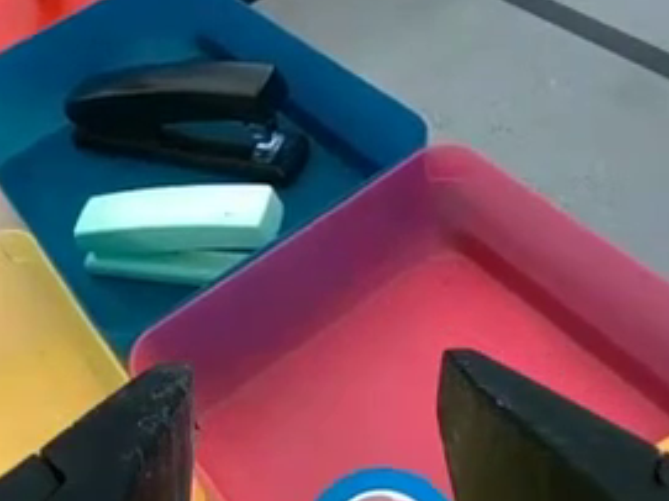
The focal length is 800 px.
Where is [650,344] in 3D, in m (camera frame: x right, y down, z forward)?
(0.128, 0.038, 0.344)

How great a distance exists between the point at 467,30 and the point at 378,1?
0.26 m

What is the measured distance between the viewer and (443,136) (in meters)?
1.70

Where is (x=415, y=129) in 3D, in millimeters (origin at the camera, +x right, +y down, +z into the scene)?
(38, -59, 398)

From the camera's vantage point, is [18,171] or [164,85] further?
[18,171]

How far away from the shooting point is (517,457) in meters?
0.08

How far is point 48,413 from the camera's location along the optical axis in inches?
15.14

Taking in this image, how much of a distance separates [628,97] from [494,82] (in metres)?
0.27

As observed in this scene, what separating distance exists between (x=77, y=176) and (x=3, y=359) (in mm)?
136

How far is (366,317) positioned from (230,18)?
0.709ft

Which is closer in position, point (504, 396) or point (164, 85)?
point (504, 396)

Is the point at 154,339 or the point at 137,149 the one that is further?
the point at 137,149

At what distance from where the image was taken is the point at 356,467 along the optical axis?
0.35 m

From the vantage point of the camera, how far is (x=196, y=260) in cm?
41.1

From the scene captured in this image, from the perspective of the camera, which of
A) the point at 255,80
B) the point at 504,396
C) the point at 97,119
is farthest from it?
the point at 97,119

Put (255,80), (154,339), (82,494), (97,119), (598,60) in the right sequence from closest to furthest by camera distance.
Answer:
1. (82,494)
2. (154,339)
3. (255,80)
4. (97,119)
5. (598,60)

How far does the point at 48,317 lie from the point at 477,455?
35.3cm

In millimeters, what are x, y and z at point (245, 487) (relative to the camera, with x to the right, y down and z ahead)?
(-40, 104, 351)

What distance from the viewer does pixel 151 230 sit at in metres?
0.40

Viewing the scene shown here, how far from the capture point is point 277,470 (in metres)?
0.35

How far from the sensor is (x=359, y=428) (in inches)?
14.38

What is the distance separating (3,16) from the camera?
0.58 meters

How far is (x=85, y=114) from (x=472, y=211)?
9.75 inches
